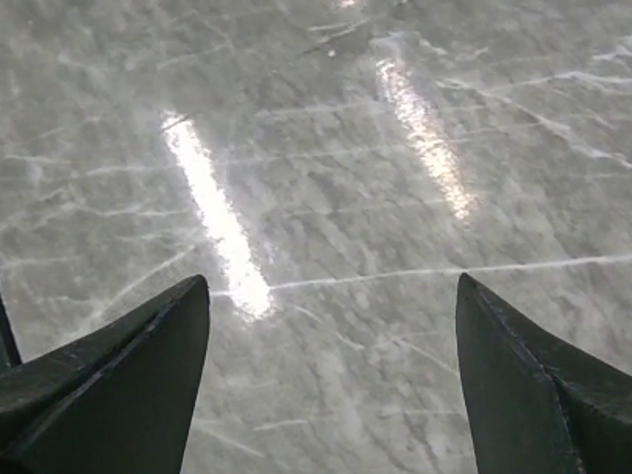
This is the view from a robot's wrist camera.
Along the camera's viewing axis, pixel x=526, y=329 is 10.8 cm out.
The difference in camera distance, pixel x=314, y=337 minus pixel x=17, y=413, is 27.4 cm.
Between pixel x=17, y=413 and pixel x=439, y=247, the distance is 28.6 cm.
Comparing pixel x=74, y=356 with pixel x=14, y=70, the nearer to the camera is pixel x=74, y=356.
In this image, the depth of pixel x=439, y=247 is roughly 34.0 cm.
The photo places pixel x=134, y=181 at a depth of 39.0 cm.
